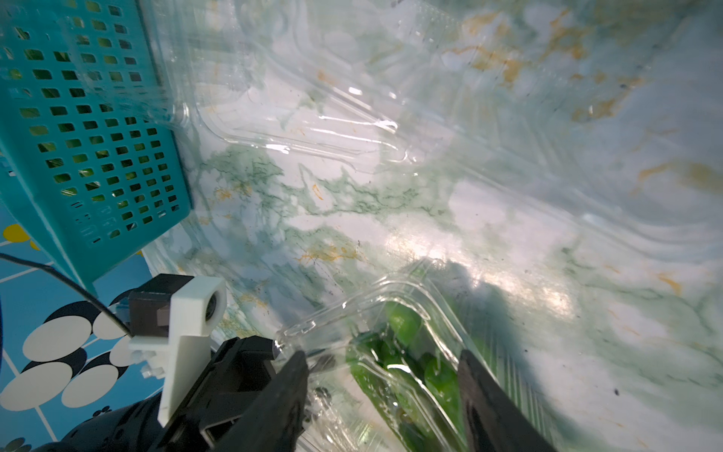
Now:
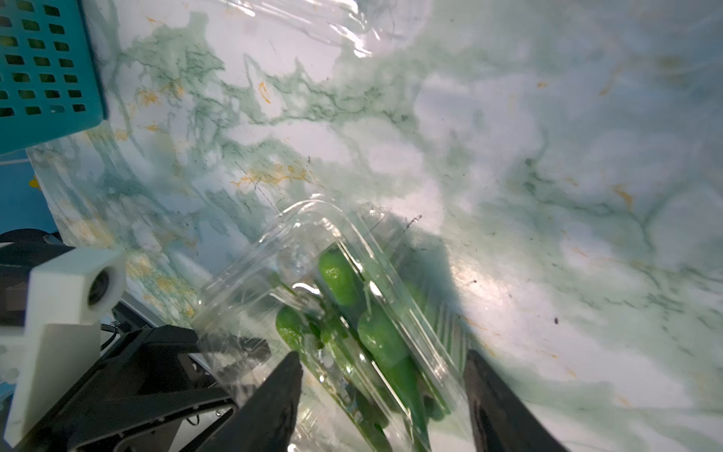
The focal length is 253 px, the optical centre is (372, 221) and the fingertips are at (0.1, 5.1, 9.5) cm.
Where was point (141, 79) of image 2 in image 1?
[218, 181]
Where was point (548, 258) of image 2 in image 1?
[598, 334]
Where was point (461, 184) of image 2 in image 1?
[501, 267]
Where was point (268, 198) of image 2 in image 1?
[325, 271]
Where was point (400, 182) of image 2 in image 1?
[442, 262]
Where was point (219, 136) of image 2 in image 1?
[282, 223]
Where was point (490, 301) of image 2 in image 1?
[543, 369]
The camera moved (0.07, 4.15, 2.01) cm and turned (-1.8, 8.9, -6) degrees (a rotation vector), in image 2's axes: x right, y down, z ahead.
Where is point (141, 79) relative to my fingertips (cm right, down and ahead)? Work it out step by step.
In image 1: (218, 181)
Lens distortion: small, but non-square pixels can throw off triangulation
Depth by eye: about 19.3 cm
Right of the camera: about -17.8 cm
Down from the camera: about -10.1 cm
Offset = (right, down, depth) - fingertips = (-17.8, -10.1, 19.3) - (0.1, 5.1, 9.5) = (-17.9, -15.2, 9.8) cm
If I closed now, would that point be between the fingertips? no
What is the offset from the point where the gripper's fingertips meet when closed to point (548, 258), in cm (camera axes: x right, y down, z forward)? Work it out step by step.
In image 1: (598, 334)
Lens distortion: small
Without the rotation = (598, 334) rotated by (1.8, -8.9, 6) degrees = (523, 331)
Disparity in y = 331 - 258 = 73 px
Pixels from centre = 331 - 221 = 110 px
Depth = (focal length * move down - pixels from centre * move ahead) / disparity = (253 * 4.15 - 110 * 2.01) / 73 = (1049.95 - 221.1) / 73 = 828.85 / 73 = 11.4 cm
Right of the camera: about 7.9 cm
Down from the camera: about 1.5 cm
Offset = (right, down, depth) - fingertips = (7.9, 1.5, 11.4) - (0.1, 5.1, 9.5) = (7.8, -3.6, 1.9) cm
If I closed now, would that point be between the fingertips? no
